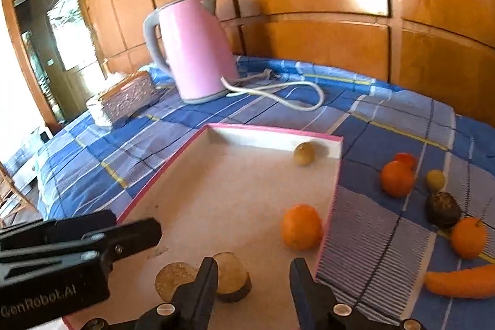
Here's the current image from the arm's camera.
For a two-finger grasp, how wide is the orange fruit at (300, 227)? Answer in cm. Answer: 3.2 centimeters, roughly.
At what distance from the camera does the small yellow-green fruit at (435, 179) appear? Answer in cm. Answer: It's 21.5 centimeters away.
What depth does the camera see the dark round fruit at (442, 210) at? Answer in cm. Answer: Its depth is about 18.3 centimeters.
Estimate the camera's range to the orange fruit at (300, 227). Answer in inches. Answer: Somewhere near 7.1 inches.
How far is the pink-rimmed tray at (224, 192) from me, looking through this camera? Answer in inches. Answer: Depth: 10.4 inches.
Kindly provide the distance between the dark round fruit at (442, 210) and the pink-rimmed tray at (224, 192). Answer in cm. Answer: My estimate is 23.3 centimeters.
